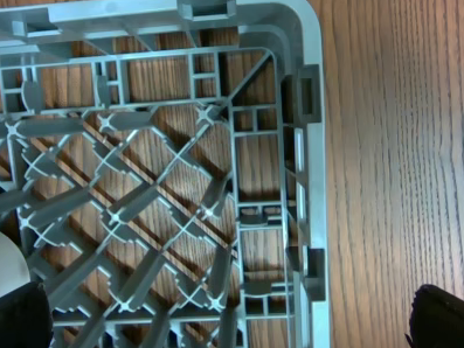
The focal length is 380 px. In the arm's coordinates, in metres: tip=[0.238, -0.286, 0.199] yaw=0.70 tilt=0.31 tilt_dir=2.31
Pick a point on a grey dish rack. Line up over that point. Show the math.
Grey dish rack: pixel (11, 42)
Going straight down, the gripper lands at: (233, 179)
Gap right in the picture ≈ -0.136 m
Gap up in the picture ≈ 0.091 m
Picture right, in the arm's axes = (cos(yaw), sin(yaw)) = (cos(0.70), sin(0.70)) = (0.765, 0.644)
Picture up, in the arm's axes = (-sin(yaw), cos(yaw)) = (-0.644, 0.765)
Move = gap right × picture right + gap up × picture up = -0.136 × (0.765, 0.644) + 0.091 × (-0.644, 0.765) = (-0.163, -0.018) m
Target = tip + move = (0.238, -0.286) + (-0.163, -0.018) = (0.075, -0.304) m
Distance to move = √((-0.163)² + (-0.018)²) = 0.164 m
Lined up to begin with (within 0.02 m)? 0.164 ≥ 0.02, so no
